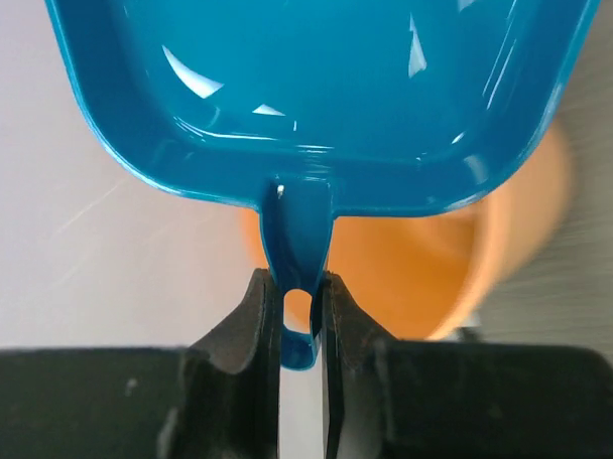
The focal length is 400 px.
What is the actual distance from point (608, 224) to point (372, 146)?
0.374m

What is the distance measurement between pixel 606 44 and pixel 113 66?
42.4 cm

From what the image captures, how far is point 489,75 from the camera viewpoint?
10.3 cm

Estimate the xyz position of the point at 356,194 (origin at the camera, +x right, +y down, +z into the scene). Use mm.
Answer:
(14, -10, 108)

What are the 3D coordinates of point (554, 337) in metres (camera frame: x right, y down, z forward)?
(0.270, 0.118, 0.425)

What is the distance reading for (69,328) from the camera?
0.284m

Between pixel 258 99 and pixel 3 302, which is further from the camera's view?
pixel 3 302

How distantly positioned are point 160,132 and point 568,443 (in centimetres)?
11.7

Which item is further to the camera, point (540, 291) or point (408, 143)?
point (540, 291)

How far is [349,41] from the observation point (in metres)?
0.106

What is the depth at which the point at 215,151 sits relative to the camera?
4.68 inches

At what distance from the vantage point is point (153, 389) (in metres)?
0.032

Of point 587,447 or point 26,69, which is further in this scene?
point 26,69

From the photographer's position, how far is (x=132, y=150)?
10.8 centimetres

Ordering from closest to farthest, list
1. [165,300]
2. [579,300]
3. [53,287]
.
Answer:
[53,287], [165,300], [579,300]

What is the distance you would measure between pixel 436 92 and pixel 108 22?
0.090 metres

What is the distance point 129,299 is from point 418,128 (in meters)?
0.278

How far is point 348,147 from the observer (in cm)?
11.7

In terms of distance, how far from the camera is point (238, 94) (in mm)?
115

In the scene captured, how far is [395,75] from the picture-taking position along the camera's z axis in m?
0.108

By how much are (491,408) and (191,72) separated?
113 mm

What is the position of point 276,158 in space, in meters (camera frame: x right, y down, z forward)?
(-0.009, -0.021, 0.117)

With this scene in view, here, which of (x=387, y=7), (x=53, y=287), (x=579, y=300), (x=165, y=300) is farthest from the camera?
(x=579, y=300)
